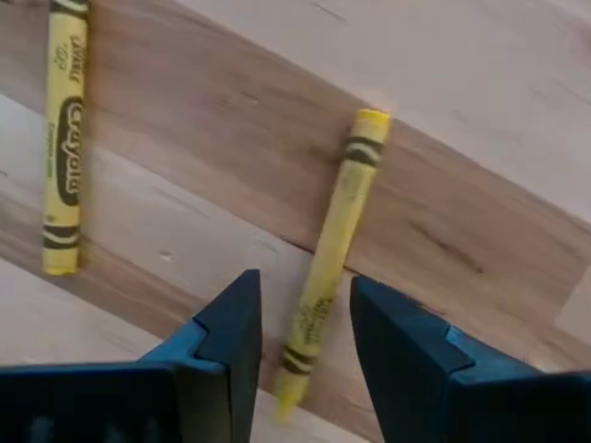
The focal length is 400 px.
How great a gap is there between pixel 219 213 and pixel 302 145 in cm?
3.0

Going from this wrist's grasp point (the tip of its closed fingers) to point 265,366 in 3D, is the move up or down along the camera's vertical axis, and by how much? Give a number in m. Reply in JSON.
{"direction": "down", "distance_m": 0.025}

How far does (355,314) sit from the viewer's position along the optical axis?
101 millimetres

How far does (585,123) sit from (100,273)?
0.143 m

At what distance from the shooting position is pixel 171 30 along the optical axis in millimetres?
106

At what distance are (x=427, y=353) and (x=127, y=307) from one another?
0.291 feet

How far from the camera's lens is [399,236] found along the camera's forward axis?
4.52 inches

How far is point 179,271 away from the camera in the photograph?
0.116 m

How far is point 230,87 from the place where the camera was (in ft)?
0.355

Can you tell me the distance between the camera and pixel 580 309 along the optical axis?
119mm

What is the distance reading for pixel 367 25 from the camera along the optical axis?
0.349ft

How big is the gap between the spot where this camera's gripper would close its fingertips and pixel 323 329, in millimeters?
13

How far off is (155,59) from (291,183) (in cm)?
5.0

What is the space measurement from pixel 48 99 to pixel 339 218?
83 mm

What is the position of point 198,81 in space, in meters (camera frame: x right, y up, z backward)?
(-0.026, 0.038, -0.108)

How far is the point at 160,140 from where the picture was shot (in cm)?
11.0

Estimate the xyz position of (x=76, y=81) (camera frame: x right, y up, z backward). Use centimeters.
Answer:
(-5.8, 3.7, -10.3)

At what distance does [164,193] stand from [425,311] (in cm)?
7.5

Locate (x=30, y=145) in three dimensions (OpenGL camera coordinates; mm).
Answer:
(-76, 22, -110)

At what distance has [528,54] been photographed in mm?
108

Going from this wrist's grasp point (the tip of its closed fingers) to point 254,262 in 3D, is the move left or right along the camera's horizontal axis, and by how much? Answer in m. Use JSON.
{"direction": "left", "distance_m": 0.018}

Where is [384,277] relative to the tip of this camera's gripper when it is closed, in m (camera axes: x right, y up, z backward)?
(0.020, 0.002, -0.007)
